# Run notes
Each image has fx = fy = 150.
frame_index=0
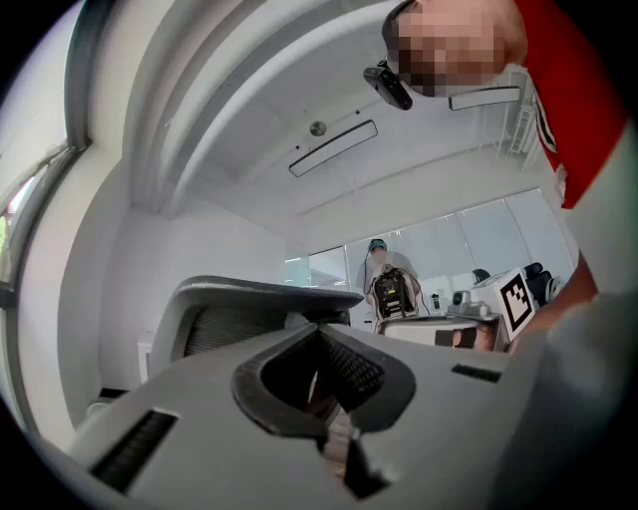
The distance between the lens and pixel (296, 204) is 3.27 m.
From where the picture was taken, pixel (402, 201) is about 2.69 m away.
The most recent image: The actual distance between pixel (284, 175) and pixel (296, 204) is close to 0.75 m.
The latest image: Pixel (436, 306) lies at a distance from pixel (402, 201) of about 2.12 m.
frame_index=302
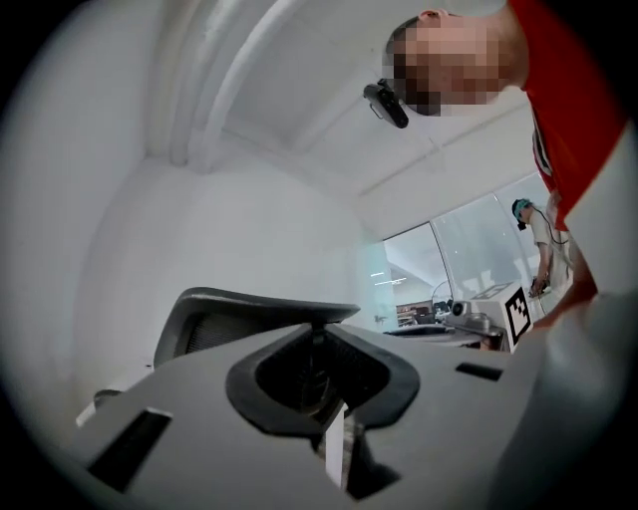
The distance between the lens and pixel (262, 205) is 1.37 m.
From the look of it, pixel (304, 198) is 1.79 m from the camera.
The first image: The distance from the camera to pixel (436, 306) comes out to 2.30 m.
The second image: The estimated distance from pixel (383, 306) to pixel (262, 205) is 2.08 m.
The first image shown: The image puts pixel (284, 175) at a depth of 2.64 m.
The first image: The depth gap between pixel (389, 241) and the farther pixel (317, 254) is 0.75 m.
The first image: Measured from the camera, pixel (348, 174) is 2.75 m away.
